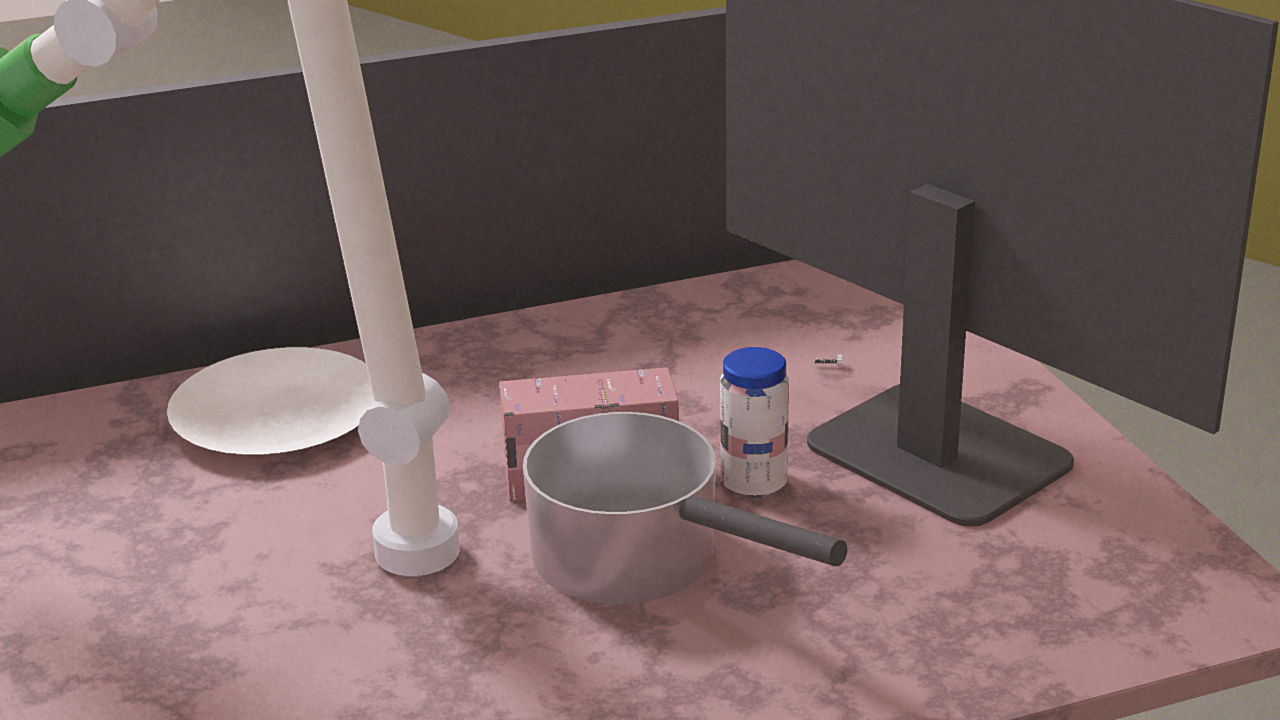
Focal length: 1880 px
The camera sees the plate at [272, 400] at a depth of 1.95 m.
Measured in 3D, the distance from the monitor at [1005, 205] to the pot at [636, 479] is 0.42 m.
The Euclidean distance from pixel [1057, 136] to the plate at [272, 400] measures 0.85 m.
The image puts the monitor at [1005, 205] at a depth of 1.65 m.
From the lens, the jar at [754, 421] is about 1.73 m away.
